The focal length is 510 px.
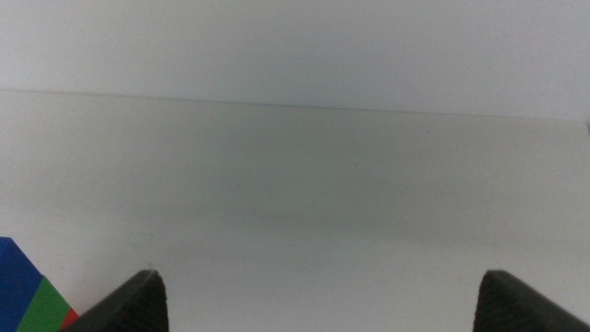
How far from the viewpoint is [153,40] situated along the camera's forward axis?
61.8 cm

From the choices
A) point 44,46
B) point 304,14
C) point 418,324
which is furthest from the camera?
point 44,46

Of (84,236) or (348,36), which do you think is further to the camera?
(348,36)

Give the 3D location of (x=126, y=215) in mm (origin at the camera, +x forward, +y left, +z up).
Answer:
(543, 182, -54)

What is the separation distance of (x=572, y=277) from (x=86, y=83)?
0.61m

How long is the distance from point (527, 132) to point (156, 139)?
447 mm

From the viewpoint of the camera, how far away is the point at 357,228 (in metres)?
0.52

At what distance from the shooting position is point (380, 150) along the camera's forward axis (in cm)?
59.6

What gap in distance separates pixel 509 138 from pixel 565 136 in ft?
0.21

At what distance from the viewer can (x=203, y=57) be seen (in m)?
0.62

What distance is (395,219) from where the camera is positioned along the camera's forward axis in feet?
1.72

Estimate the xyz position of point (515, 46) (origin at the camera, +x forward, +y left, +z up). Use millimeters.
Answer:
(556, -237, 129)

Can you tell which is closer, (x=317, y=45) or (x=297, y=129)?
(x=317, y=45)

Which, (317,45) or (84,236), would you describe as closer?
(84,236)

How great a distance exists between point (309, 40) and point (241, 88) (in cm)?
11.5

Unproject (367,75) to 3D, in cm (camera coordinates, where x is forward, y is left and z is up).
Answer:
(61.1, -8.6, 10.8)

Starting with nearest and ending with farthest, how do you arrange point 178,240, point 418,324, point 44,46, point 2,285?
1. point 2,285
2. point 418,324
3. point 178,240
4. point 44,46

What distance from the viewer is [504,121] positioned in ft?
2.04

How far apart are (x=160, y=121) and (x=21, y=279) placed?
0.33 metres

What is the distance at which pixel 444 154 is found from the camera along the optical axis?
0.59m

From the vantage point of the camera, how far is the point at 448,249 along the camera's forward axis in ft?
1.62

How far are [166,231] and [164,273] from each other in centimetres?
5.2

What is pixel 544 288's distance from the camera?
460 millimetres
